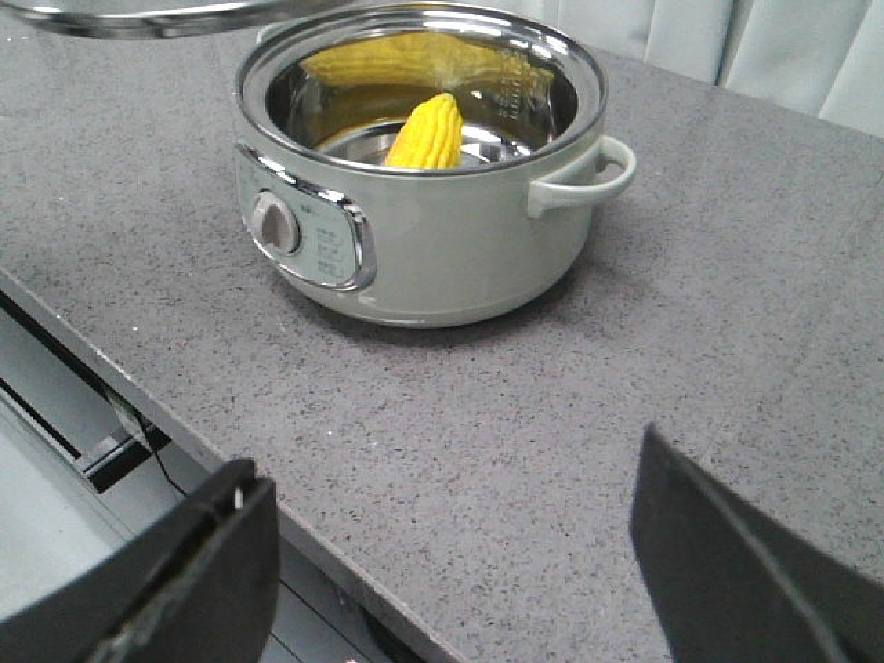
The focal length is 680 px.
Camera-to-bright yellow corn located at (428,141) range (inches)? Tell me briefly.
Approximately 18.7 in.
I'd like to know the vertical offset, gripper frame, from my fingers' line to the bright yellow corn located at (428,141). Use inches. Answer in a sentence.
Nudge it 0.7 in up.
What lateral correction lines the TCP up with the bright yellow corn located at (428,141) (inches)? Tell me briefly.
About 0.5 in to the left, I think.
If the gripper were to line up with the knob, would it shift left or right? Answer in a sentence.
I'm going with left.
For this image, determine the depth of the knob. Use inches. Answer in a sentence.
Its depth is about 15.9 in.
